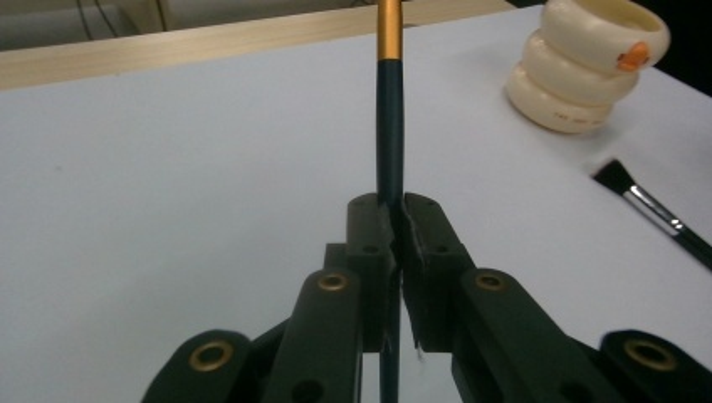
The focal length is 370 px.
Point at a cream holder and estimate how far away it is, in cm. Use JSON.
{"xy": [602, 37], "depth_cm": 27.9}
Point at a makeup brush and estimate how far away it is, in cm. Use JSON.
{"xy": [613, 177], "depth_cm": 30.1}
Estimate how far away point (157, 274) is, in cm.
19.4
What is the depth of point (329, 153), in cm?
27.6
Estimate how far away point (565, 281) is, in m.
0.237
